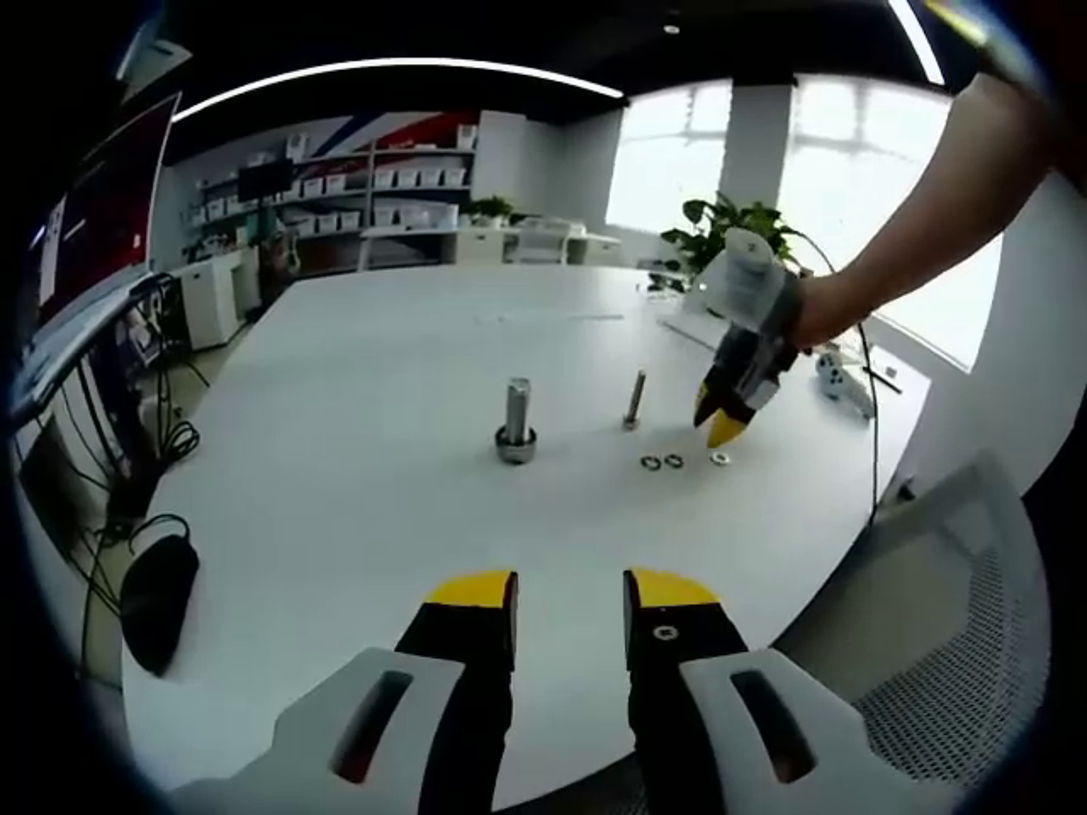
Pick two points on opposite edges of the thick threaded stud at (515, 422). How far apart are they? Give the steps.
Actual size: about 7.2 cm
Opposite edges: (515, 377), (515, 464)
Size in the image = 464 - 377 = 87 px
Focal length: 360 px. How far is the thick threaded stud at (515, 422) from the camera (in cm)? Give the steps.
Depth = focal length * actual size / size in the image = 360 * 7.2 / 87 = 29.8 cm
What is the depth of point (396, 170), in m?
3.621
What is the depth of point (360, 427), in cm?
30.5
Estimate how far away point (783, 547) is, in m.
0.241
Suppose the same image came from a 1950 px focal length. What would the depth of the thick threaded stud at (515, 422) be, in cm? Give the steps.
Depth = focal length * actual size / size in the image = 1950 * 7.2 / 87 = 161.4 cm
